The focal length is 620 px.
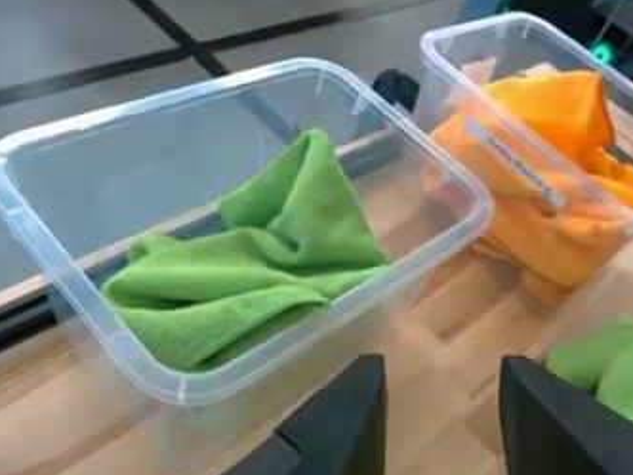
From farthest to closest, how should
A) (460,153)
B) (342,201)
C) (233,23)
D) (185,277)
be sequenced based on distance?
(233,23) > (460,153) > (342,201) > (185,277)

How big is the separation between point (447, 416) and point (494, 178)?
0.207m

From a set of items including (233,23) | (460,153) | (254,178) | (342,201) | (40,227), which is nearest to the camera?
(40,227)

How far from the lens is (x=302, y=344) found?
0.304 meters

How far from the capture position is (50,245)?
0.303 meters

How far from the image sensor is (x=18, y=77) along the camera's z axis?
1971mm

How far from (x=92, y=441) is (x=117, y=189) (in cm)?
15.8

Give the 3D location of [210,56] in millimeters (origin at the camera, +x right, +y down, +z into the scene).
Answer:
(-360, -628, 2259)

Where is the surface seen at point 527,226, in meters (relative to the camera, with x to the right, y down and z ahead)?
(0.181, -0.010, 0.516)

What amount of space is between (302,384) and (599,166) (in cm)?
31.0

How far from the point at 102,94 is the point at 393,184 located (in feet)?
5.707

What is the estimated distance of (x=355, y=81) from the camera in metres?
0.457

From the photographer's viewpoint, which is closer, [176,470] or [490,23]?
[176,470]

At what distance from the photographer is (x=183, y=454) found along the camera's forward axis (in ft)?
1.303

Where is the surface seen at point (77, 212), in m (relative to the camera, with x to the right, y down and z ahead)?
(-0.145, -0.014, 0.400)

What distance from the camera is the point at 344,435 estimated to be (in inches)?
2.81

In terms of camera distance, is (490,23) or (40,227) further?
(490,23)

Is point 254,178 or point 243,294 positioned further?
point 254,178

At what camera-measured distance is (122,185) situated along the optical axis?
41.2 cm

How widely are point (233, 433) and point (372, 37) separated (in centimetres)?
242.0

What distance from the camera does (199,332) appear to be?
30.9 cm

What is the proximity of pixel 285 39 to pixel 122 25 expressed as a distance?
573mm

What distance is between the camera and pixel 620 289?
58.9 cm
